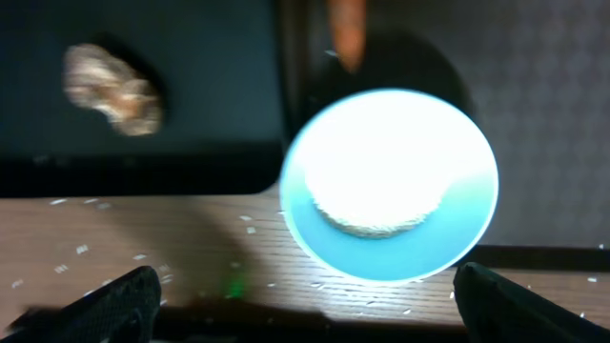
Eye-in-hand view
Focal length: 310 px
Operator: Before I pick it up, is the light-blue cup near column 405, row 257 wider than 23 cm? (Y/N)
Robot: N
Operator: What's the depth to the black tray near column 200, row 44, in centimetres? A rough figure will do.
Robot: 20 cm
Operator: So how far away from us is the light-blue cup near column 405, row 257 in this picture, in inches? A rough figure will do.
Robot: 8 in
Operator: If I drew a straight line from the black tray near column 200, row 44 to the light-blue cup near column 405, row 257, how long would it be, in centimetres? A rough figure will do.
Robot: 19 cm
